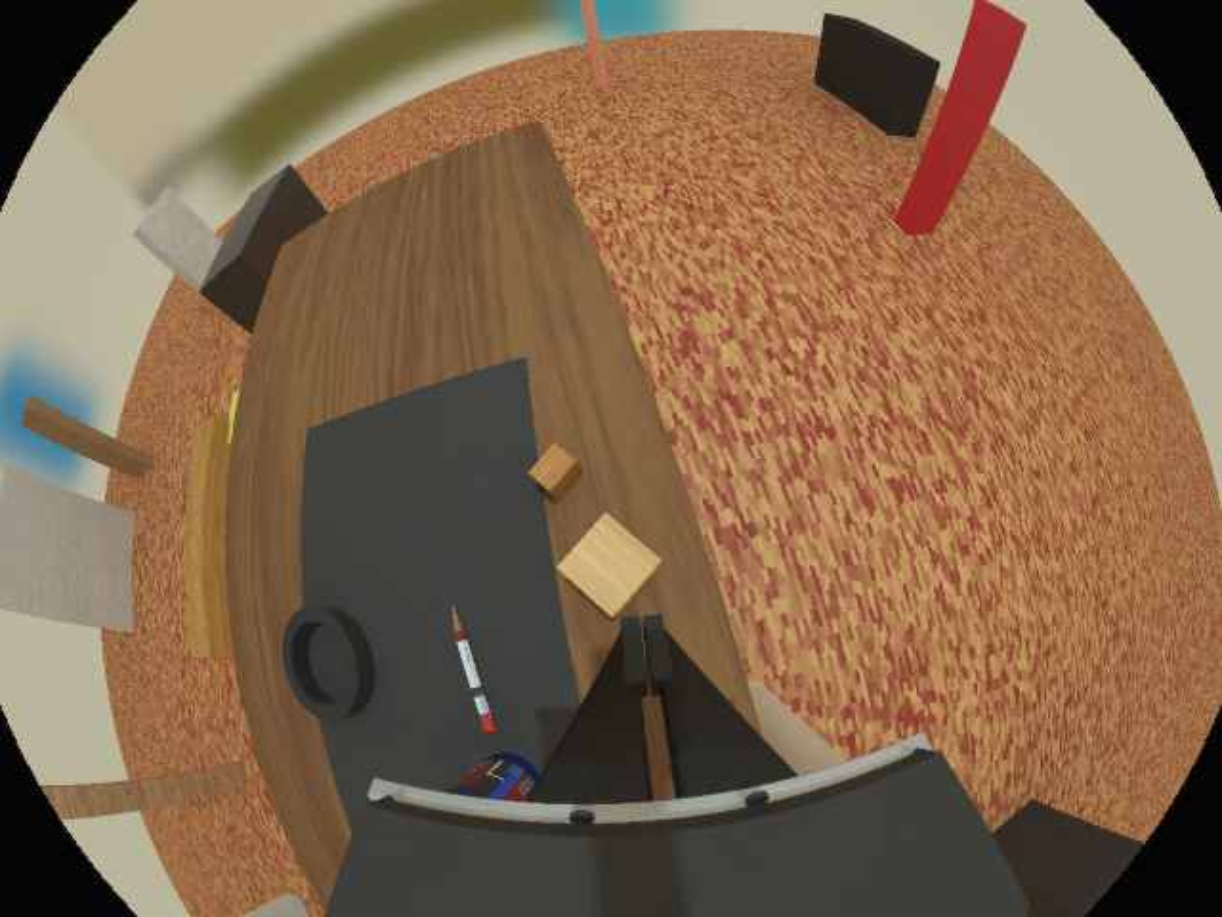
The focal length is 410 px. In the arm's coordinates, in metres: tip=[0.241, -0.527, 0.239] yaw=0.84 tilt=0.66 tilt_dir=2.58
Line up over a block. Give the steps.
Block: pixel (610, 566)
Going straight down, the gripper lands at: (653, 605)
Offset right in the image ≈ -0.024 m
Offset up in the image ≈ 0.027 m
Image right, in the arm's axes = (cos(yaw), sin(yaw)) = (cos(0.84), sin(0.84)) = (0.667, 0.745)
Image up, in the arm's axes = (-sin(yaw), cos(yaw)) = (-0.745, 0.667)
Move = offset right × image right + offset up × image up = -0.024 × (0.667, 0.745) + 0.027 × (-0.745, 0.667) = (-0.036, 0.000) m
New position = tip + move = (0.241, -0.527) + (-0.036, 0.000) = (0.205, -0.527) m
Distance to move = √((-0.036)² + 0.000²) = 0.036 m
Lined up to begin with (within 0.02 m)? 0.036 ≥ 0.02, so no
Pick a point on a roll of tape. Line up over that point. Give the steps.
Roll of tape: pixel (354, 660)
Going straight down, the gripper lands at: (653, 605)
Offset right in the image ≈ -0.240 m
Offset up in the image ≈ -0.053 m
Image right, in the arm's axes = (cos(yaw), sin(yaw)) = (cos(0.84), sin(0.84)) = (0.667, 0.745)
Image up, in the arm's axes = (-sin(yaw), cos(yaw)) = (-0.745, 0.667)
Move = offset right × image right + offset up × image up = -0.240 × (0.667, 0.745) + (-0.053) × (-0.745, 0.667) = (-0.121, -0.214) m
New position = tip + move = (0.241, -0.527) + (-0.121, -0.214) = (0.120, -0.741) m
Distance to move = √((-0.121)² + (-0.214)²) = 0.246 m
Lined up to begin with (within 0.02 m)? 0.246 ≥ 0.02, so no
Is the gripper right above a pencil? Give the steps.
Pencil: pixel (472, 675)
Going straight down, the gripper lands at: (653, 605)
Offset right in the image ≈ -0.135 m
Offset up in the image ≈ -0.052 m
Image right, in the arm's axes = (cos(yaw), sin(yaw)) = (cos(0.84), sin(0.84)) = (0.667, 0.745)
Image up, in the arm's axes = (-sin(yaw), cos(yaw)) = (-0.745, 0.667)
Move = offset right × image right + offset up × image up = -0.135 × (0.667, 0.745) + (-0.052) × (-0.745, 0.667) = (-0.051, -0.135) m
New position = tip + move = (0.241, -0.527) + (-0.051, -0.135) = (0.190, -0.662) m
Distance to move = √((-0.051)² + (-0.135)²) = 0.144 m
Lined up (within 0.02 m)? 0.144 ≥ 0.02, so no
